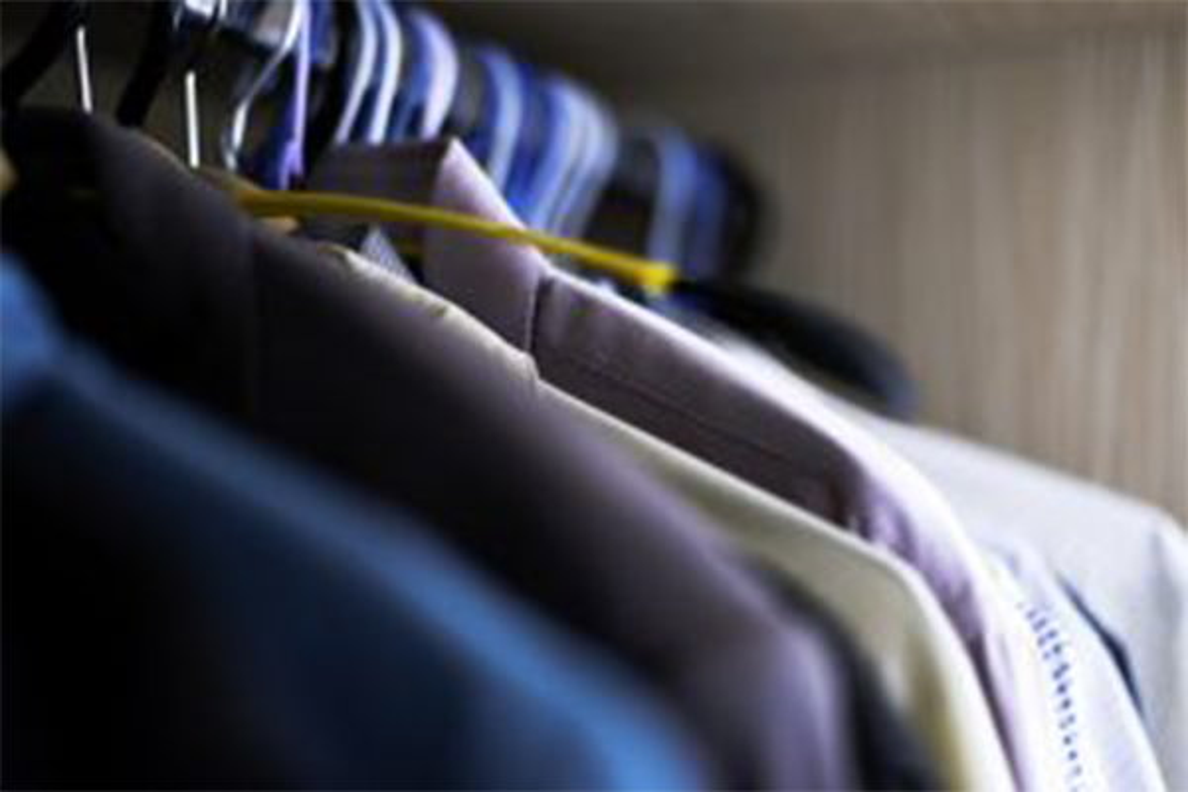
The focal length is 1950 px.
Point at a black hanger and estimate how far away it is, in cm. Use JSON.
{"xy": [810, 341], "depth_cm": 95.6}
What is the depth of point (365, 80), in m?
0.81
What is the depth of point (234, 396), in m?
0.58
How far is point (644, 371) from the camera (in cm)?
68.3
